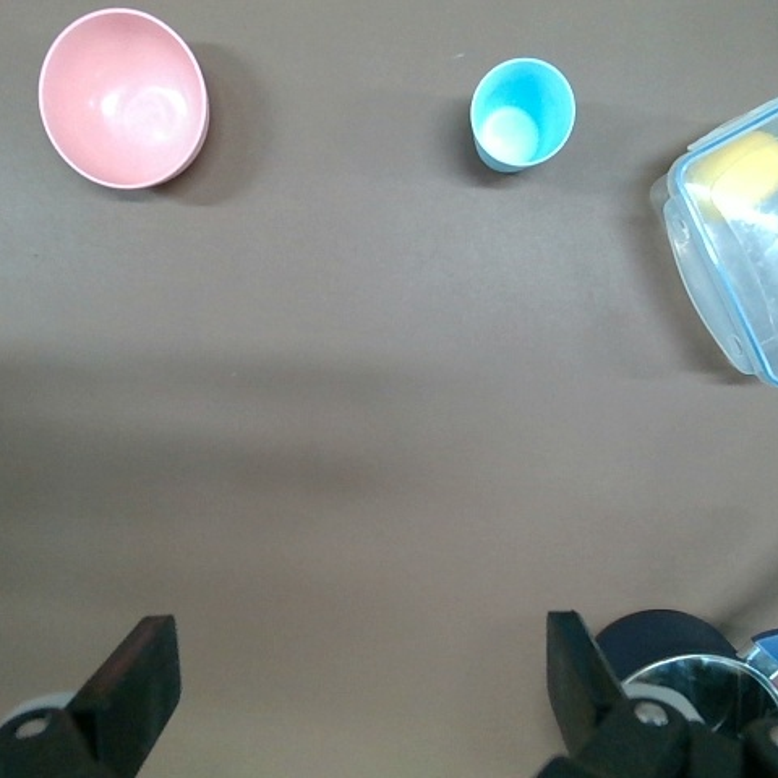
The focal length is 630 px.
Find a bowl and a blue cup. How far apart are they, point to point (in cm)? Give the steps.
Bowl: pixel (122, 96), depth ≈ 52.8 cm
Blue cup: pixel (522, 106), depth ≈ 51.8 cm
Offset in the image plane ≈ 33.8 cm
Depth offset = 52.8 − 51.8 = 1.0 cm
Straight-line distance = √(offset in the image plane² + depth offset²) = √(33.8² + 1.0²) = 33.8 cm
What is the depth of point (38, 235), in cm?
56.2
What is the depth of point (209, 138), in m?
0.55
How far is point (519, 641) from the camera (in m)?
0.61
